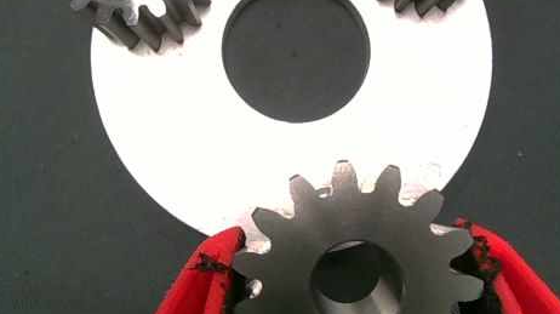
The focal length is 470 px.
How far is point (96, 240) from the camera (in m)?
0.152
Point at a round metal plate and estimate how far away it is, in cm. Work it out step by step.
Pixel: (210, 158)
Edge pixels: (93, 78), (481, 3)
Span in pixels = √((481 - 93)² + (78 - 3)²) = 395 px
Real span ≈ 13.3 cm
Depth = focal length × real span / span in pixels = 470 × 13.3 / 395 = 15.8 cm
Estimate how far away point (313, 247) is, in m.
0.077
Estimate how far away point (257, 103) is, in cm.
15.9
